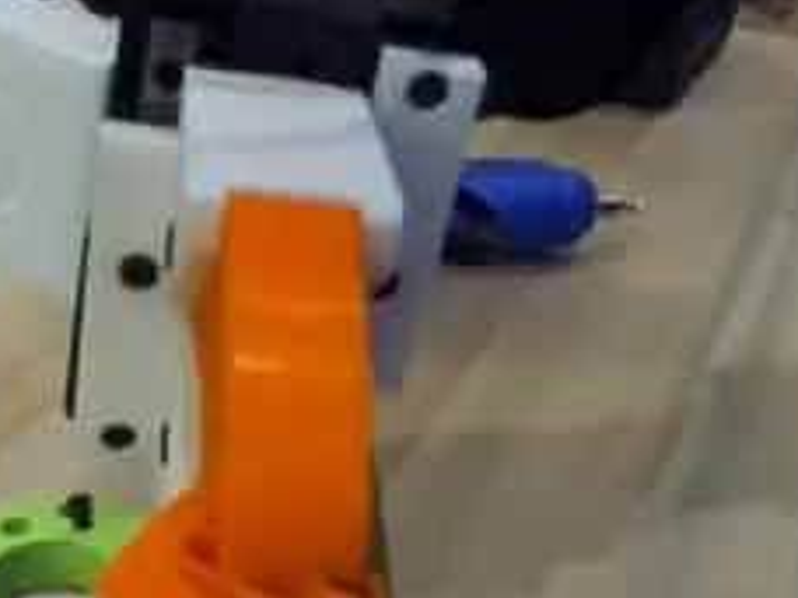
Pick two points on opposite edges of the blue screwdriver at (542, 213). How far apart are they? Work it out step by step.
Real size ≈ 4.4 cm
Opposite edges: (542, 162), (542, 257)
Apparent size = 257 - 162 = 95 px
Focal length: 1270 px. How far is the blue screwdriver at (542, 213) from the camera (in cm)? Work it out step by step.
Depth = focal length × real size / apparent size = 1270 × 4.4 / 95 = 58.8 cm
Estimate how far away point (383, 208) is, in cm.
19.1
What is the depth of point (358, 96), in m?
0.23
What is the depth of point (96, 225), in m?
0.24
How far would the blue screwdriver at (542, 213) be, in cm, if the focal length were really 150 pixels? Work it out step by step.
Depth = focal length × real size / apparent size = 150 × 4.4 / 95 = 6.9 cm
